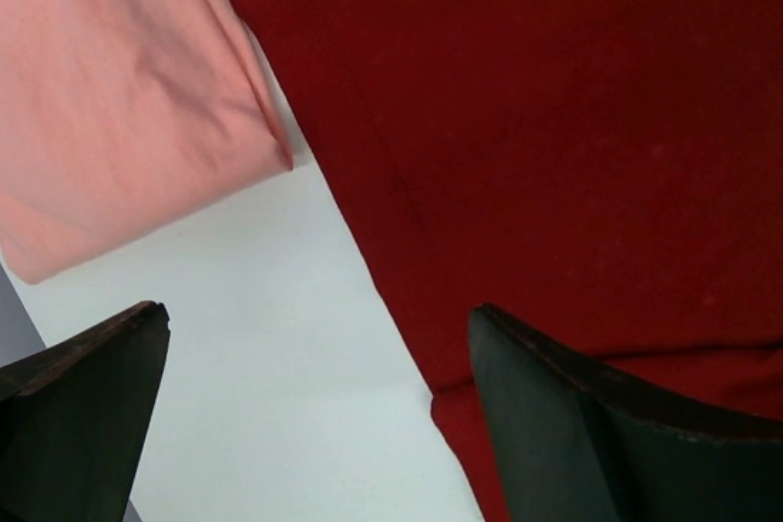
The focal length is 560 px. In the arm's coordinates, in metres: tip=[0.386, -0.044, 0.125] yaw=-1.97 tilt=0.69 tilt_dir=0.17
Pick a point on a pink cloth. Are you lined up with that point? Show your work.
Pink cloth: at (73, 97)
Going straight down, the gripper lands at: (419, 212)
Offset right in the image ~ -0.149 m
Offset up in the image ~ 0.049 m
Image right, in the arm's axes = (cos(yaw), sin(yaw)) = (cos(-1.97), sin(-1.97)) = (-0.389, -0.921)
Image up, in the arm's axes = (-sin(yaw), cos(yaw)) = (0.921, -0.389)
Move = offset right * image right + offset up * image up = -0.149 * (-0.389, -0.921) + 0.049 * (0.921, -0.389) = (0.103, 0.118) m
Goal = tip + move = (0.386, -0.044) + (0.103, 0.118) = (0.489, 0.074) m
Length of the move = sqrt(0.103**2 + 0.118**2) = 0.157 m
Lined up (within 0.02 m)? 0.157 >= 0.02, so no
